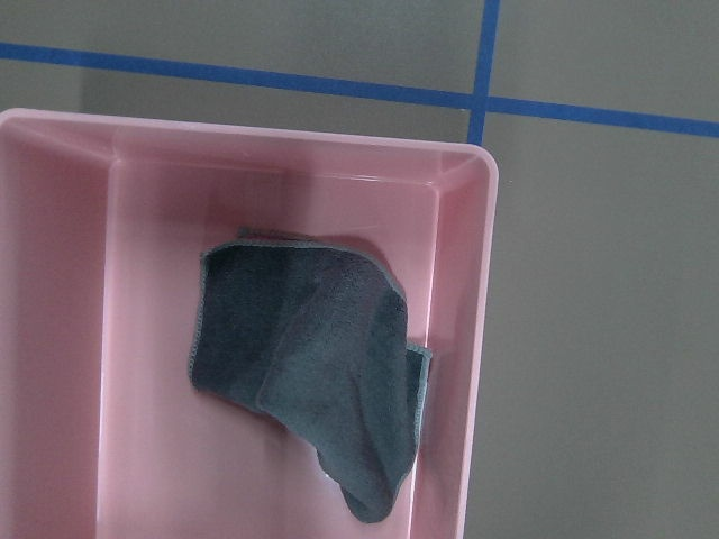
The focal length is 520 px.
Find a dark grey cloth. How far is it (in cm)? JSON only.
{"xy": [300, 339], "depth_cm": 31.3}
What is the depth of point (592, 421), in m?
0.37
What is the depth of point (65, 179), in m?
0.31
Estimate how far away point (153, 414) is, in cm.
36.2
